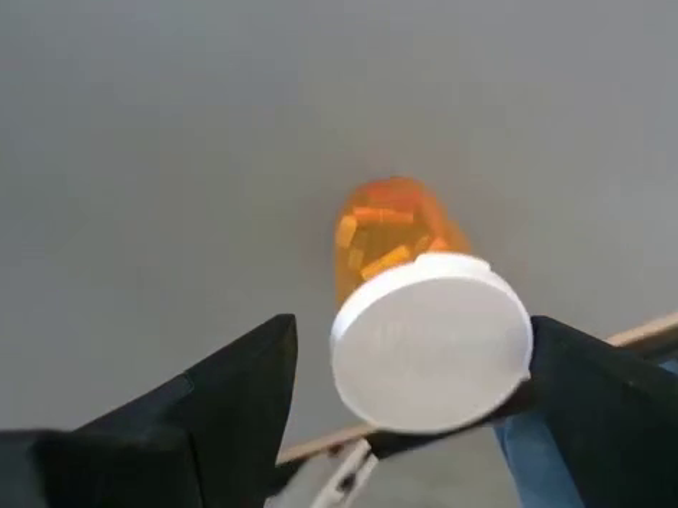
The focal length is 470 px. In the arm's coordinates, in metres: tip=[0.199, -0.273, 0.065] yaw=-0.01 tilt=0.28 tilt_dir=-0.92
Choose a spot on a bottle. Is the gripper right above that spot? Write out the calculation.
Bottle: at (432, 333)
Where the gripper would land: (414, 334)
Error right in the image ≈ 0.002 m
Error up in the image ≈ 0.006 m
Image right, in the arm's axes = (cos(yaw), sin(yaw)) = (cos(-0.01), sin(-0.01)) = (1.000, -0.010)
Image up, in the arm's axes = (-sin(yaw), cos(yaw)) = (0.010, 1.000)
Move = error right × image right + error up × image up = 0.002 × (1.000, -0.010) + 0.006 × (0.010, 1.000) = (0.002, 0.006) m
Target = tip + move = (0.199, -0.273) + (0.002, 0.006) = (0.201, -0.267) m
Distance to move = √(0.002² + 0.006²) = 0.006 m
Lined up (within 0.02 m)? 0.006 < 0.02, so yes
